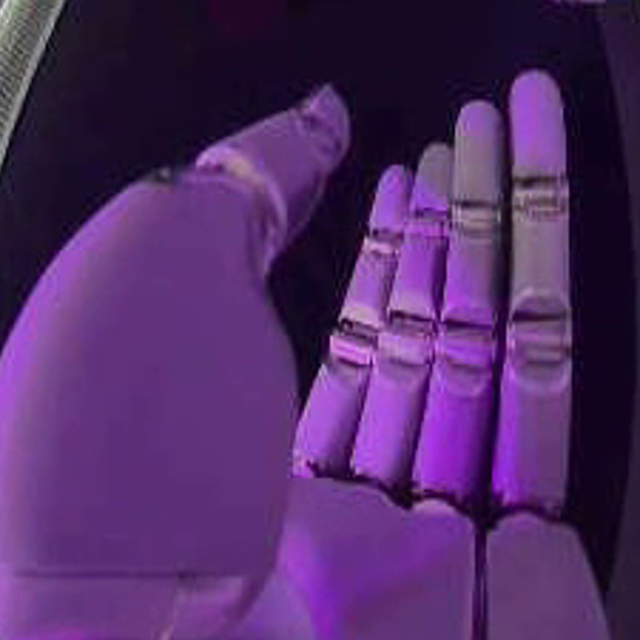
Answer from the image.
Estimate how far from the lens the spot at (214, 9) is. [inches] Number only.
34.9
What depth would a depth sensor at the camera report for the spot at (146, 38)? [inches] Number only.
36.8
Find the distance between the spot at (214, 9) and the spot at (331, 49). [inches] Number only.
15.0
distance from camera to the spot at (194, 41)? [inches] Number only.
34.8
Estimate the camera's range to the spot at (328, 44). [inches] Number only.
30.8
